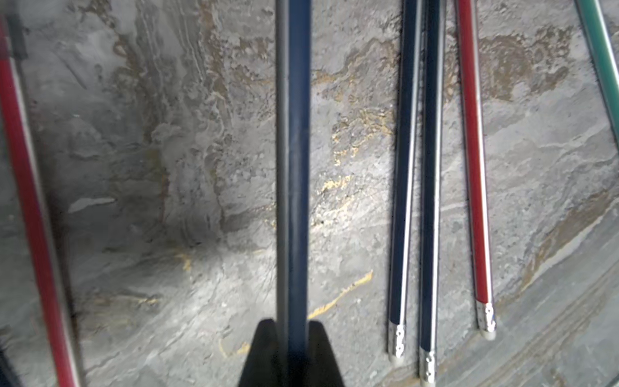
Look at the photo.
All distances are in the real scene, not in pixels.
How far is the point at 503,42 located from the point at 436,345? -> About 13.4 cm, straight-line.
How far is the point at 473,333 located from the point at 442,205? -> About 6.7 cm, straight-line.
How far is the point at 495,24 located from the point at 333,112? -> About 8.0 cm, straight-line.
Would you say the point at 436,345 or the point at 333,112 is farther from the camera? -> The more distant is the point at 436,345.
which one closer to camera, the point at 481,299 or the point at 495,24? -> Should be the point at 495,24.
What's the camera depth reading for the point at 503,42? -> Roughly 14.4 cm.
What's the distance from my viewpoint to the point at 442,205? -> Roughly 15.5 cm from the viewpoint.
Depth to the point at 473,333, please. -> About 17.8 cm from the camera.
